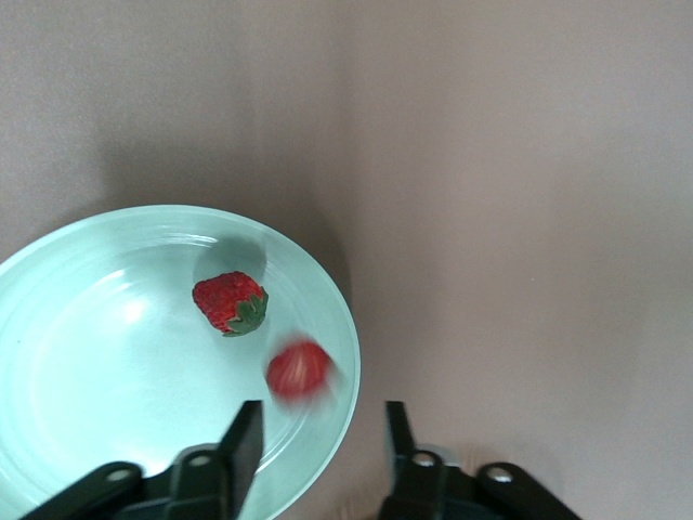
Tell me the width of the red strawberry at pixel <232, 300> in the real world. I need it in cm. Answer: Approx. 2.9 cm
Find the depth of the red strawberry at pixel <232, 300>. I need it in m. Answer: Approx. 0.207 m
